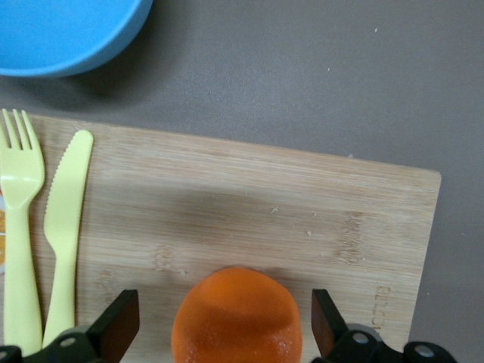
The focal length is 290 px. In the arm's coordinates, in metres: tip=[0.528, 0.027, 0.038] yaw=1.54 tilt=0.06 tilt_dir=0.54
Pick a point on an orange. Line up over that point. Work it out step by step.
Orange: pixel (236, 318)
Spot straight below the gripper: (226, 295)
Error right in the picture ≈ 0.005 m
Error up in the picture ≈ -0.004 m
Picture right, in the arm's axes = (cos(yaw), sin(yaw)) = (cos(1.54), sin(1.54)) = (0.031, 1.000)
Picture up, in the arm's axes = (-sin(yaw), cos(yaw)) = (-1.000, 0.031)
Move = error right × picture right + error up × picture up = 0.005 × (0.031, 1.000) + (-0.004) × (-1.000, 0.031) = (0.004, 0.005) m
New position = tip + move = (0.528, 0.027) + (0.004, 0.005) = (0.532, 0.032) m
Length of the move = √(0.004² + 0.005²) = 0.006 m
Already lined up (within 0.02 m)? 0.006 < 0.02, so yes
